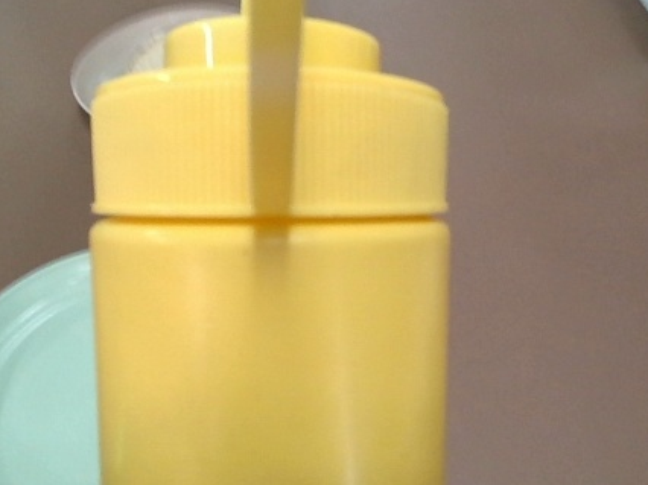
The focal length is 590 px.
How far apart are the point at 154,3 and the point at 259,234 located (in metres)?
0.712

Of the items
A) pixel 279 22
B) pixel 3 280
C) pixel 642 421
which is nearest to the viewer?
pixel 279 22

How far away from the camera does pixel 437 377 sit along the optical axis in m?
0.089

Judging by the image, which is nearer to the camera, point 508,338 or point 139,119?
point 139,119

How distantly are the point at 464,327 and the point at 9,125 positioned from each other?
1.522 feet

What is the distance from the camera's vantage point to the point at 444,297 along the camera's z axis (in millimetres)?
91

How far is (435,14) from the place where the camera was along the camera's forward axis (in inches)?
25.32

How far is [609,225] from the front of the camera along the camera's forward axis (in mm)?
436

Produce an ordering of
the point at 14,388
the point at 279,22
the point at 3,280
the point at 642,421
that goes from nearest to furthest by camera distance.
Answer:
the point at 279,22, the point at 642,421, the point at 14,388, the point at 3,280

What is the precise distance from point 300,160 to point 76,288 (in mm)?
384

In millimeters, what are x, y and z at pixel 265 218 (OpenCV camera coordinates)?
(-7, -3, 75)

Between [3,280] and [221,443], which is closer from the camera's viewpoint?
[221,443]

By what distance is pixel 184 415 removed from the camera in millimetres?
77

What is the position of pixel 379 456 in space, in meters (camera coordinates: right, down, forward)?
(0.008, 0.030, 0.081)

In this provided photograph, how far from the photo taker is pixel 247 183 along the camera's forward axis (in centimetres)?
7.4

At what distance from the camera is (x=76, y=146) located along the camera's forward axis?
21.24 inches

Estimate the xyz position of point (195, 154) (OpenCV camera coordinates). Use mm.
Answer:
(-16, -11, 75)

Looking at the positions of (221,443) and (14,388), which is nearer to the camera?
(221,443)

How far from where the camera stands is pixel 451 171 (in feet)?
1.592

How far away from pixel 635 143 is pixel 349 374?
0.498 meters

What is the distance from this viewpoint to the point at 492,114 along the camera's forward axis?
1.732ft

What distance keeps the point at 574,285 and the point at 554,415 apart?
10.1 centimetres

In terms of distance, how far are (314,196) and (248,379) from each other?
25mm
